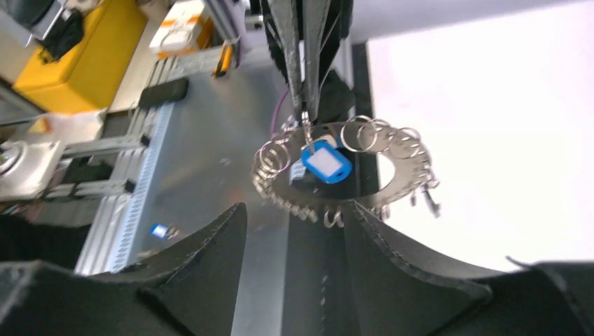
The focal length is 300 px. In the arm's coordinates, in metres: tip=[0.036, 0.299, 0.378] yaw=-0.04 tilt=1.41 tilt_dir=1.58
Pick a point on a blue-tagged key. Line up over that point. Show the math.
Blue-tagged key: at (326, 163)
Going straight down, the gripper lands at: (359, 300)
Offset right in the image: about 0.011 m, ignoring height (the point only appears left of the landing spot because of the viewpoint)
Offset up in the image: about 0.042 m
Image right, in the arm's axes = (cos(yaw), sin(yaw)) = (cos(-0.04), sin(-0.04)) = (0.999, -0.040)
Image up, in the arm's axes = (-sin(yaw), cos(yaw)) = (0.040, 0.999)
Move = offset right * image right + offset up * image up = 0.011 * (0.999, -0.040) + 0.042 * (0.040, 0.999) = (0.013, 0.042) m
New position = tip + move = (0.036, 0.299) + (0.013, 0.042) = (0.049, 0.341) m
Distance to move = sqrt(0.013^2 + 0.042^2) = 0.044 m
Already lined up (within 0.02 m)? 0.044 >= 0.02, so no
